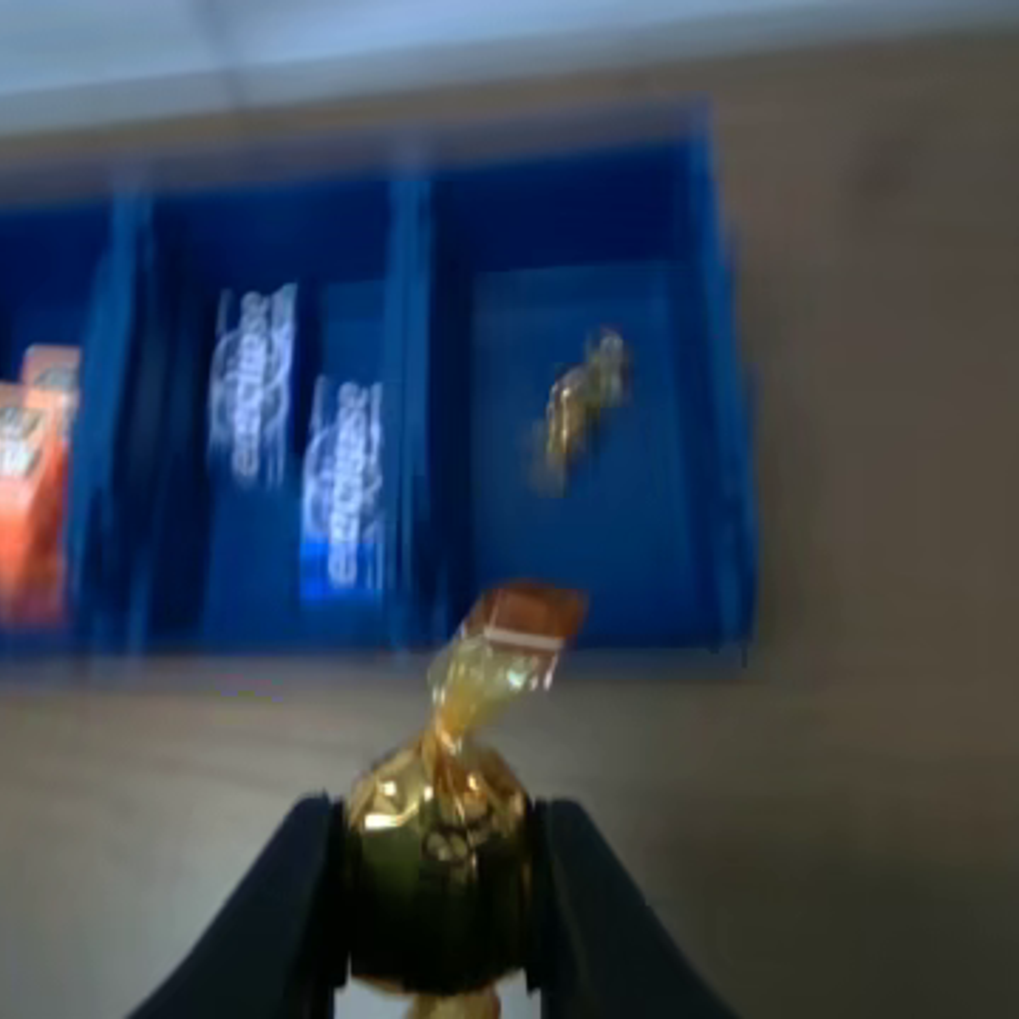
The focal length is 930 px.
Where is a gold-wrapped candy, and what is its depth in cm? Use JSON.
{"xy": [437, 808], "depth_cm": 8.3}
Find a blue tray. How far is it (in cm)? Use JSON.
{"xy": [479, 242], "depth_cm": 35.8}
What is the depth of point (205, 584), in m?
0.34
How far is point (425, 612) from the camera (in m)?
0.29
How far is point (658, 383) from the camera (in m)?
0.36
